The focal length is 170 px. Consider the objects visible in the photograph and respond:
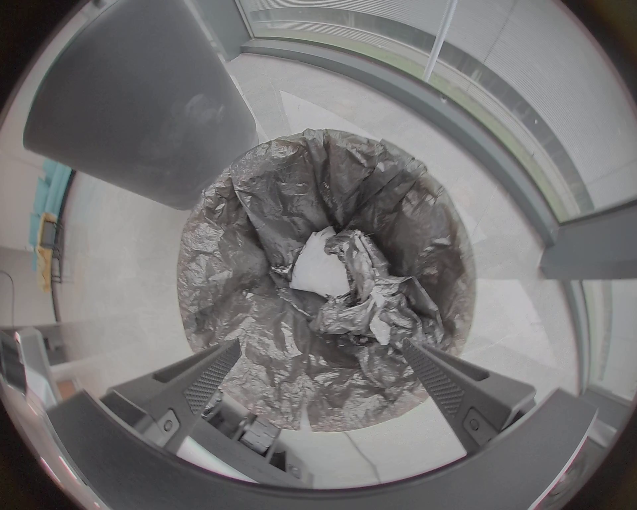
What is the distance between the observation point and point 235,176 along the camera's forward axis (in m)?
0.117

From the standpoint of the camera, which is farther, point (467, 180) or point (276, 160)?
point (467, 180)

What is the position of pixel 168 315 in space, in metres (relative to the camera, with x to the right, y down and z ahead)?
(-0.437, 0.174, 0.389)

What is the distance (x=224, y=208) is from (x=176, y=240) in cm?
41.0

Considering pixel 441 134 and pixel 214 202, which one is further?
pixel 441 134

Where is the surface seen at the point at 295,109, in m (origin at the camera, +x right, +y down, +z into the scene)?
(-0.059, -0.383, 0.366)

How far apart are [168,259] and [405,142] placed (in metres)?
0.686

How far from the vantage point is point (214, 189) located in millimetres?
118

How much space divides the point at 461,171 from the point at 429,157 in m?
0.088

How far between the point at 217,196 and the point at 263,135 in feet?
1.190

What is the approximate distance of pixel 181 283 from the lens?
0.370 ft

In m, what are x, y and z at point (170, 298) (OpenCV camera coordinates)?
(-0.420, 0.121, 0.390)

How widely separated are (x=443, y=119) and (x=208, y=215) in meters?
0.538

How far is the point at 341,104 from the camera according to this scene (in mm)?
351

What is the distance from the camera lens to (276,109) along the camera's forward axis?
0.373m

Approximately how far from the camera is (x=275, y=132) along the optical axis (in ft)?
1.205

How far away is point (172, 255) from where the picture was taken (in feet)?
1.298

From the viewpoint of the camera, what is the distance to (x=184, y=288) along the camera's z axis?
0.114 m

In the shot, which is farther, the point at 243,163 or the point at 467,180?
the point at 467,180

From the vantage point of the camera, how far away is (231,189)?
4.92 inches

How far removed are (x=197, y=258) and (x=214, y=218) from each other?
3.6 cm
